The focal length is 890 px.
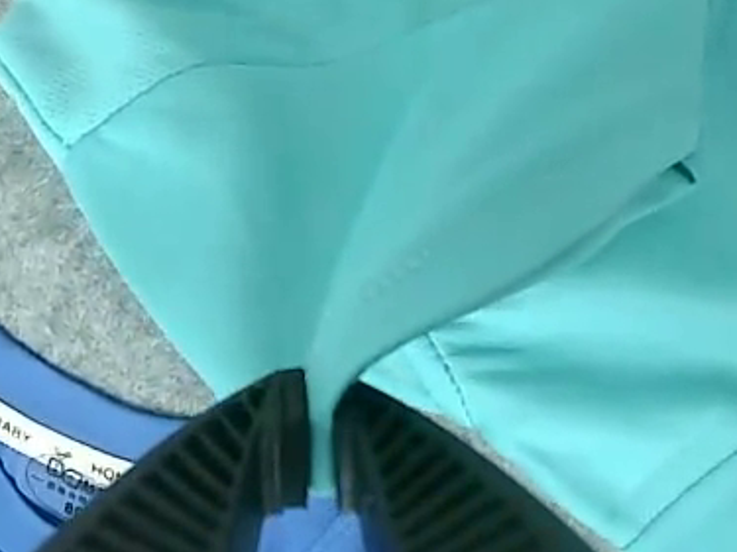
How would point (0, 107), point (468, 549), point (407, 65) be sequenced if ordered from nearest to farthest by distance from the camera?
point (468, 549), point (407, 65), point (0, 107)

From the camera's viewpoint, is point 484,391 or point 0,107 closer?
point 484,391

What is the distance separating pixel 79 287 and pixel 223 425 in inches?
5.52

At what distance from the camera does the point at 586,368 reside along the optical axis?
20.3 centimetres

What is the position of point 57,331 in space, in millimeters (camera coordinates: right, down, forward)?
(-87, 15, 248)

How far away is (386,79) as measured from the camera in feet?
0.670

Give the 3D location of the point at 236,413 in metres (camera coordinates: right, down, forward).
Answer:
(-0.018, 0.019, 0.121)

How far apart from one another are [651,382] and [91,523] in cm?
14.0

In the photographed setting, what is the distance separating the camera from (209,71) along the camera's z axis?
0.208 meters

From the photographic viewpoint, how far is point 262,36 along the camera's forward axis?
0.207m

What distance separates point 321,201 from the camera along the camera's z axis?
0.685 feet

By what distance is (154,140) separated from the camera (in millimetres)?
212

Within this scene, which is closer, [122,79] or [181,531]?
[181,531]

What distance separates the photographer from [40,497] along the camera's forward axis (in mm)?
259

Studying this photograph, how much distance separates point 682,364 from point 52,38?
0.166 m

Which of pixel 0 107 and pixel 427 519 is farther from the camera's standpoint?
pixel 0 107

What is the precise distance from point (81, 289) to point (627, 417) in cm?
14.6

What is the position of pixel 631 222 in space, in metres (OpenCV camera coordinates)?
(0.058, -0.012, 0.194)

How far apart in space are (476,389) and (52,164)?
0.417 ft

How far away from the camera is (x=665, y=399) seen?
20.0 centimetres

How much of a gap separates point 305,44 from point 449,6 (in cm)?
3.4

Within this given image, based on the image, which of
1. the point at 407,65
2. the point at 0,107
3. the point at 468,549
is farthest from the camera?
the point at 0,107

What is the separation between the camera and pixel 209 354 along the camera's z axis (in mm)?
215
